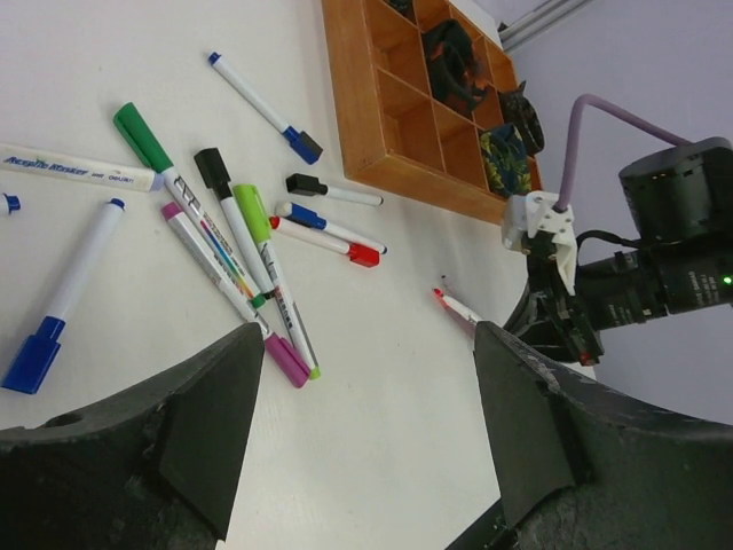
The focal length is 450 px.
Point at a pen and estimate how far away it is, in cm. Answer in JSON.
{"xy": [245, 194], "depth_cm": 29.6}
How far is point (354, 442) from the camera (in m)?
0.321
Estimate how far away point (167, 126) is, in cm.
27.7
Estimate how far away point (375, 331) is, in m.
0.367
